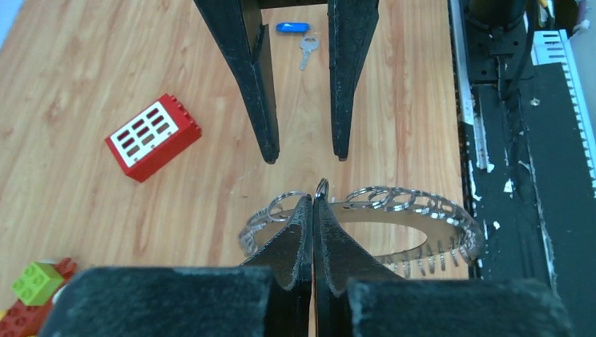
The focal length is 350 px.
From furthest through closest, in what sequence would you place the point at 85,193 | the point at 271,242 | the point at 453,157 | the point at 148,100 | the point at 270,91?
the point at 148,100 → the point at 85,193 → the point at 453,157 → the point at 270,91 → the point at 271,242

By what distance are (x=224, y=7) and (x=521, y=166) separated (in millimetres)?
355

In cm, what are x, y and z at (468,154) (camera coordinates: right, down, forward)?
(18.7, -1.6, 37.0)

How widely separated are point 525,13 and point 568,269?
29.9 cm

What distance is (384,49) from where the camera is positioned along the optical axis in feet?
1.438

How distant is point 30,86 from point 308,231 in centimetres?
61.9

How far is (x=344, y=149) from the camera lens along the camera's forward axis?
0.149m

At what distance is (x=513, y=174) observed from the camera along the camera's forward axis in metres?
0.351

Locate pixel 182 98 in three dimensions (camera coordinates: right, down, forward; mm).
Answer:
(-157, -95, 477)

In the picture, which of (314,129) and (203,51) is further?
(203,51)

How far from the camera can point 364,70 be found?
433 mm

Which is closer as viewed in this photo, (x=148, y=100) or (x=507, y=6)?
(x=507, y=6)

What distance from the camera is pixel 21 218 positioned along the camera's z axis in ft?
1.510

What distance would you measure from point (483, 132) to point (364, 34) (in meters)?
0.315

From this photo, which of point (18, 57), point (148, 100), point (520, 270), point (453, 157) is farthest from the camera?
point (18, 57)

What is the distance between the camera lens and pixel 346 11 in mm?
116

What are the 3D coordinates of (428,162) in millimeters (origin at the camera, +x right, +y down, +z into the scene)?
(144, -6, 375)

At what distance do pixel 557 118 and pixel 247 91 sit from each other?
0.376m

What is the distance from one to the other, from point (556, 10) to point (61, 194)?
2.229 ft

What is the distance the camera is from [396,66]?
426mm

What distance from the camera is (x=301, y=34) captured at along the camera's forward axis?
1.557 ft

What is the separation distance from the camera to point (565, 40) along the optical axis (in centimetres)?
39.2

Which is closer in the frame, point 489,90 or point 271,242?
point 271,242
